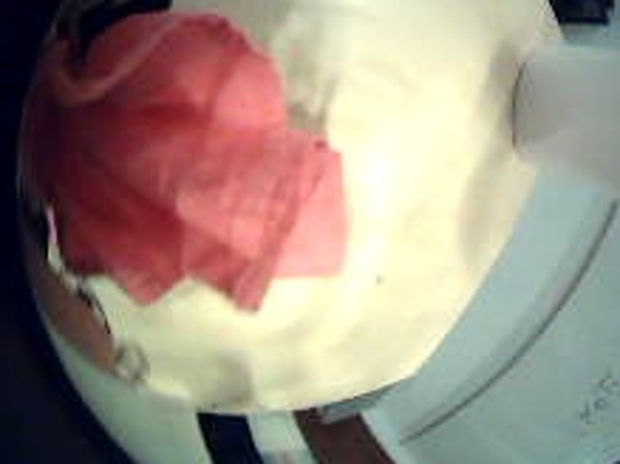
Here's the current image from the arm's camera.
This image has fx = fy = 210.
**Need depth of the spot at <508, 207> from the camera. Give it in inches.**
About 8.5 inches

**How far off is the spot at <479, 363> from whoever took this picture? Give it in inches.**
About 26.4 inches

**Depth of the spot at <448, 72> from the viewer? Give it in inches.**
About 4.2 inches

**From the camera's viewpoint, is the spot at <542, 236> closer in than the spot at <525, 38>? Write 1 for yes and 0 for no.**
0

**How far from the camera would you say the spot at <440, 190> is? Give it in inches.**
About 6.6 inches

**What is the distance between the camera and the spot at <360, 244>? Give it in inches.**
About 7.1 inches

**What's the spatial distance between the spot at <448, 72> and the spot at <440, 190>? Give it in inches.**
About 4.3 inches

